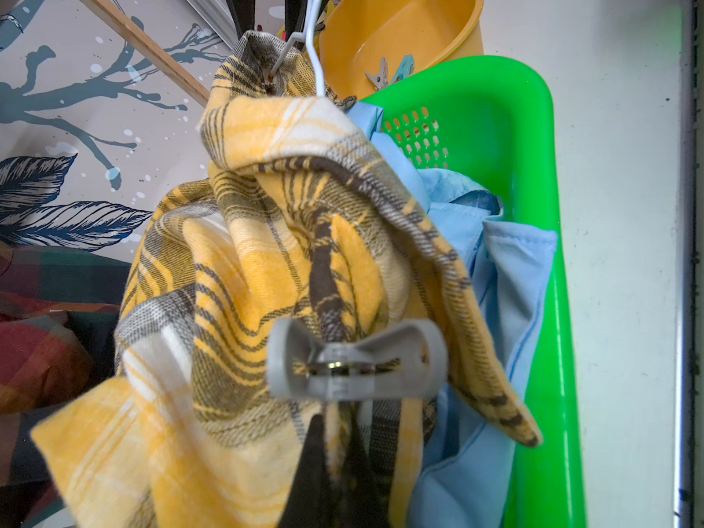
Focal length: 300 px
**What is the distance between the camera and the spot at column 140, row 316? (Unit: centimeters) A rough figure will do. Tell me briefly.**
Its depth is about 13 centimetres.

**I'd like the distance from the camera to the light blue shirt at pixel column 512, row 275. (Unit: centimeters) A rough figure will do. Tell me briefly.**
Maybe 12 centimetres.

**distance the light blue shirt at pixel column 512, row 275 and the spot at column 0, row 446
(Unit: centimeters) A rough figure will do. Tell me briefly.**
Roughly 25 centimetres in a straight line.

